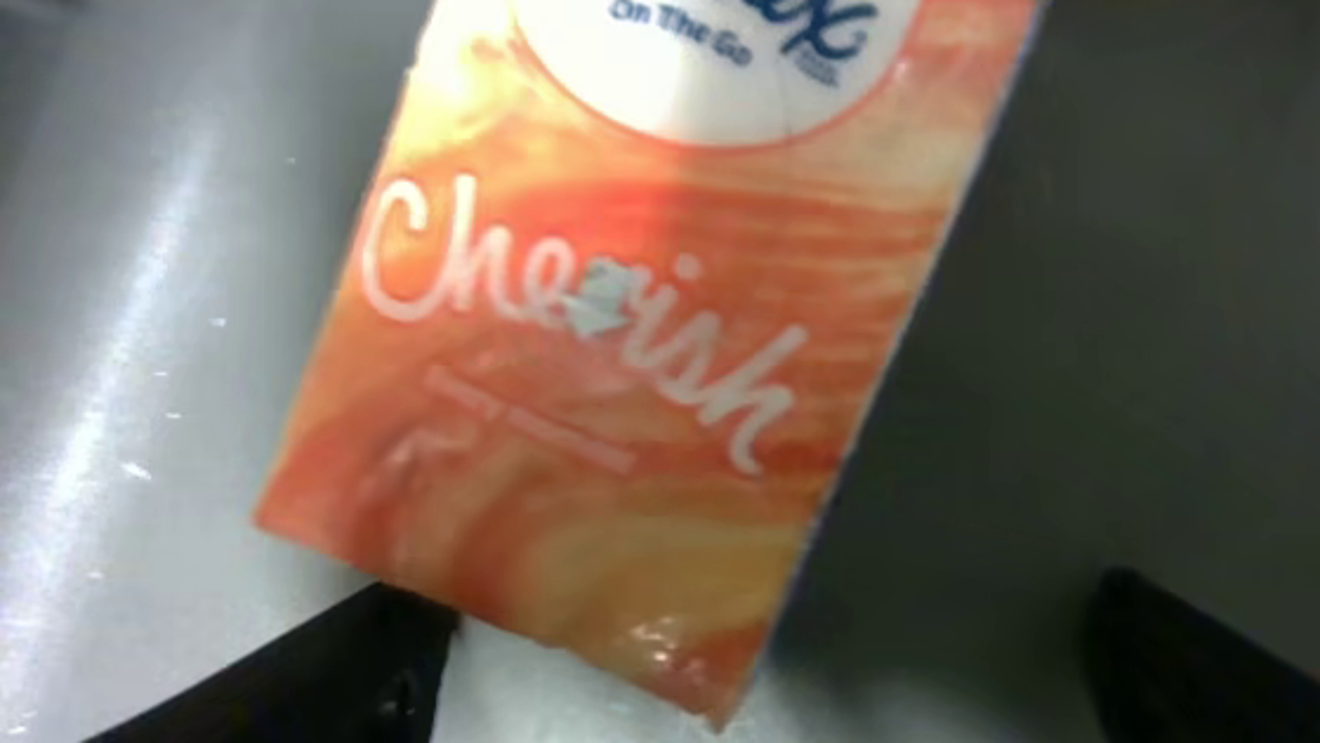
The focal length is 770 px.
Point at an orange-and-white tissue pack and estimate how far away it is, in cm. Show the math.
Pixel: (703, 93)
Endpoints: (380, 161), (887, 362)
Span in the image = √((887 - 380)² + (362 - 161)²) = 545 px
Physical span ≈ 5.0 cm
Depth = focal length · physical span / span in the image = 770 · 5.0 / 545 = 7.1 cm
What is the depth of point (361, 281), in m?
0.071
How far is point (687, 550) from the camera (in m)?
0.070
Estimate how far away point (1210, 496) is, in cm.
9.1
